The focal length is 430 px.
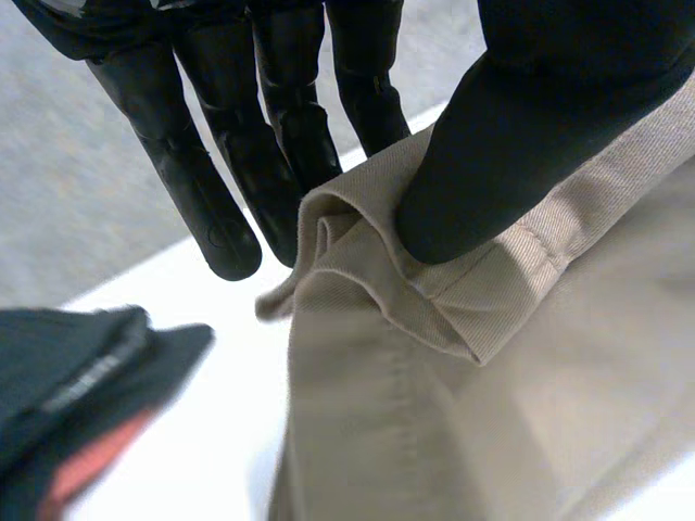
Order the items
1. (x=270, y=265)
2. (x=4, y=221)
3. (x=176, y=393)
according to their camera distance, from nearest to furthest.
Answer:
1. (x=176, y=393)
2. (x=270, y=265)
3. (x=4, y=221)

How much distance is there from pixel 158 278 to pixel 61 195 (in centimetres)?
18.1

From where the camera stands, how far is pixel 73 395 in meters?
0.280

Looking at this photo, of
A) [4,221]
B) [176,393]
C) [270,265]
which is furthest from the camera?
[4,221]

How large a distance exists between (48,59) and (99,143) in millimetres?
112

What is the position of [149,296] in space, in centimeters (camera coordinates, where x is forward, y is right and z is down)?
(53.4, -25.0, 4.1)

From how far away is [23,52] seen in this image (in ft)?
1.714

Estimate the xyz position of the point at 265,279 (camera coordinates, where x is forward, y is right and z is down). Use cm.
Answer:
(45.7, -8.9, 1.6)

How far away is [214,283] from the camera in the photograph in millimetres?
489

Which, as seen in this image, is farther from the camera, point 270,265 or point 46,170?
point 46,170

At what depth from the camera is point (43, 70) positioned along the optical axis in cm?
53.7

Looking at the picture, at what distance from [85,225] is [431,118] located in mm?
588

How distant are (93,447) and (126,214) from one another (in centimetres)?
43.2

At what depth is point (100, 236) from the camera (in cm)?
62.4

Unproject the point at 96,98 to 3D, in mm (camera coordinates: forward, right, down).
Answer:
(569, -340, -224)

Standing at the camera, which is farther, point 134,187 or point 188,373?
point 134,187

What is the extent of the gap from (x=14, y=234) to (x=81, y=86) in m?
0.222

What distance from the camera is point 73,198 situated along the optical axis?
0.594m

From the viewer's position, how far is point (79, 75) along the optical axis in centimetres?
55.4

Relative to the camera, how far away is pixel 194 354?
34.3 cm

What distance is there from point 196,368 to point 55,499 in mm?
119

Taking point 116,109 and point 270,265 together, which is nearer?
point 270,265

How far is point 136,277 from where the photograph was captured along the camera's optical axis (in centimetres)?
61.7
